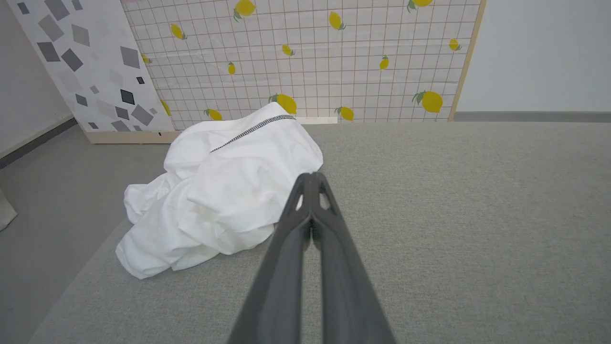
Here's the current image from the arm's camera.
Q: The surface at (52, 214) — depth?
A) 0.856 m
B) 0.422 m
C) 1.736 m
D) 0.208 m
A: A
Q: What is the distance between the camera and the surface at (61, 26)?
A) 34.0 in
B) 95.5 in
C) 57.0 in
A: A
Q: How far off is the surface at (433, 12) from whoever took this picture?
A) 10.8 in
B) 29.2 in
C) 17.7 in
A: B
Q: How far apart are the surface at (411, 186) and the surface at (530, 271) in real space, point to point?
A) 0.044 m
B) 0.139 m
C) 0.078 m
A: B
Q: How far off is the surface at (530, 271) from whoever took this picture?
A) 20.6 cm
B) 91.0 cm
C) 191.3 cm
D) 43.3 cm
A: A
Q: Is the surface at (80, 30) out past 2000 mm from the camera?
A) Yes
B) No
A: B
